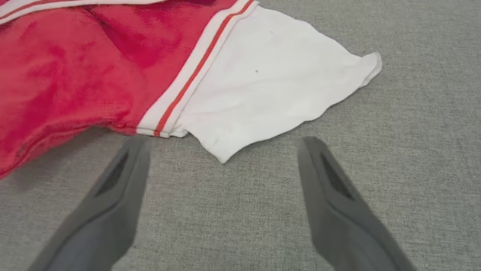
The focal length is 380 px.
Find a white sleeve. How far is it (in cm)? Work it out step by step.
Pixel: (282, 74)
Edge pixels: (216, 56), (315, 119)
Size in the image = √((315 − 216)² + (119 − 56)²) = 117 px
True size ≈ 8.0 cm
Distance = focal length × true size ÷ size in the image = 380 × 8.0 ÷ 117 = 26.0 cm
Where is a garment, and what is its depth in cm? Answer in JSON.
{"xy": [85, 43], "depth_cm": 24.7}
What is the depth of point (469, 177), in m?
0.202
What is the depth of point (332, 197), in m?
0.084
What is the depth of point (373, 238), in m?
0.073
